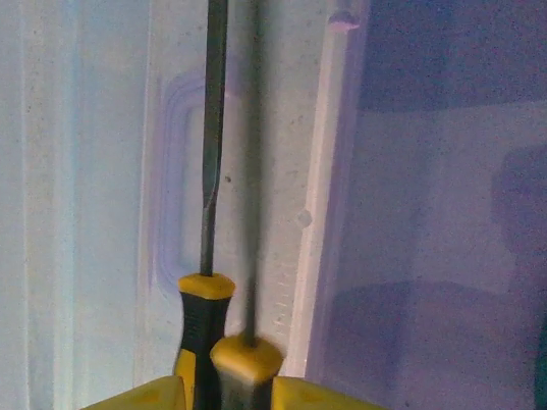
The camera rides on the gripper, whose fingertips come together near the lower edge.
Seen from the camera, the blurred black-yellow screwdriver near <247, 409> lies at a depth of 9.6 cm.
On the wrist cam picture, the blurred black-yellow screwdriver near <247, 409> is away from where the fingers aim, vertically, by 0.5 cm down.
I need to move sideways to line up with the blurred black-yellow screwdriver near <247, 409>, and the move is 0.5 cm right.
